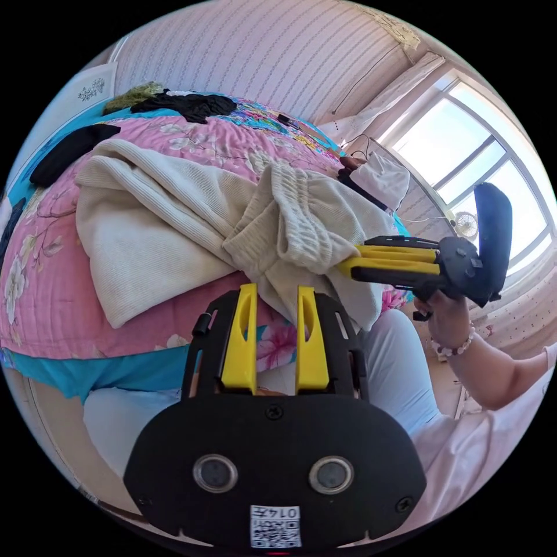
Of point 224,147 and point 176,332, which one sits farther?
point 224,147

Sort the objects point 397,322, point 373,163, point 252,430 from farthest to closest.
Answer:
point 373,163
point 397,322
point 252,430

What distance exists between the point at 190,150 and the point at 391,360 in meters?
0.931

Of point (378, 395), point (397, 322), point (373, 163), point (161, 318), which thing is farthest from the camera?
point (373, 163)

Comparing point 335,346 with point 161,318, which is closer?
point 335,346

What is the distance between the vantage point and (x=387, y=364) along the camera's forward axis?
1.334ft

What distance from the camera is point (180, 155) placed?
35.0cm

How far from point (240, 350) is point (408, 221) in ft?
7.413

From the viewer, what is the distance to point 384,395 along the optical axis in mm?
352

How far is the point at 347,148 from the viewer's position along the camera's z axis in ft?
6.530

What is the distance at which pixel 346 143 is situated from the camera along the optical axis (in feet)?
6.205

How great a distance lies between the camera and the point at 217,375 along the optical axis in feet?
0.200

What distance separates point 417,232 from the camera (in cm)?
145.7

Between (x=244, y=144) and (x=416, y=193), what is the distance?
82.60 inches

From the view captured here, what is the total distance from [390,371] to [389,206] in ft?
2.597

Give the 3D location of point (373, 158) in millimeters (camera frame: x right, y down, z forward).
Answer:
(554, -758, 717)

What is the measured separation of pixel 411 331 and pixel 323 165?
958 millimetres

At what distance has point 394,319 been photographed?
50.7 cm

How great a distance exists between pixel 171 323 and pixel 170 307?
1.00 inches

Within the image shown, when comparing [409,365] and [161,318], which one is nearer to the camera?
[161,318]

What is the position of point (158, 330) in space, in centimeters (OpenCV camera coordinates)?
(-18.7, 6.9, 20.3)

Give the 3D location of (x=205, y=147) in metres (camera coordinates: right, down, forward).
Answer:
(-0.271, -0.488, 0.420)

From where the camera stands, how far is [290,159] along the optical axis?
0.631 metres
